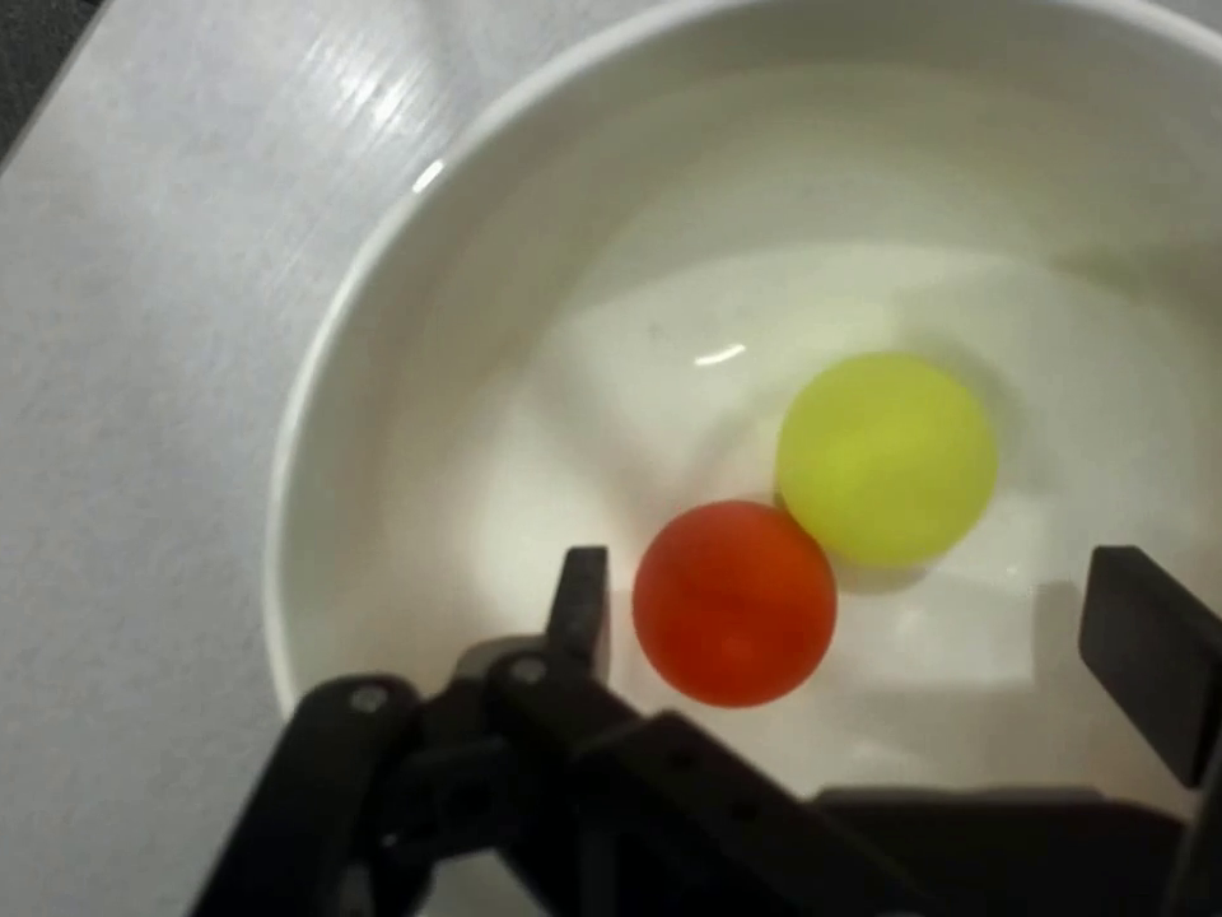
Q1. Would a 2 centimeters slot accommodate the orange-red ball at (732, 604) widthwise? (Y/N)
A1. N

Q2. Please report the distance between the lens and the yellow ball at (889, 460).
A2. 16.3 centimeters

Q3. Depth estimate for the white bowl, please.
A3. 13.4 centimeters

